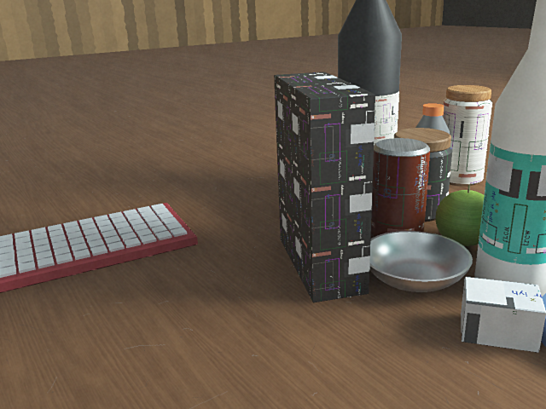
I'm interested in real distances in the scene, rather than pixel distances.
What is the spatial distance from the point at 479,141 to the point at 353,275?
0.384 metres

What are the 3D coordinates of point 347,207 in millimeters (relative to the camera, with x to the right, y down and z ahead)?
(71, 3, 488)

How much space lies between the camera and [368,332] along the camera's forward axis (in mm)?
470

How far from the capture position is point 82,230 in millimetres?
675

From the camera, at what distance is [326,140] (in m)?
0.459

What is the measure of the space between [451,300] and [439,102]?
3.325 ft

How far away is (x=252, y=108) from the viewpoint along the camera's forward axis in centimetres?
141.6

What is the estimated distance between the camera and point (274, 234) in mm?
671

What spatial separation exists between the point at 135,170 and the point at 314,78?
0.499 m

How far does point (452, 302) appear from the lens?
0.509 metres

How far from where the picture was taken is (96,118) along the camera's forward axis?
1.369 meters

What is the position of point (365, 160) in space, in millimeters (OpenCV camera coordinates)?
(85, -40, 474)

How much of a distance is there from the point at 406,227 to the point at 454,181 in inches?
9.65

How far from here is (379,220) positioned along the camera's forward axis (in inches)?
24.15

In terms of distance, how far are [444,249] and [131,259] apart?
0.361 m

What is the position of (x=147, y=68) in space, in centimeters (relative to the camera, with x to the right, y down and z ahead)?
(-54.1, -58.7, 227.5)

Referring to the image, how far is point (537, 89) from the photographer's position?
440 millimetres
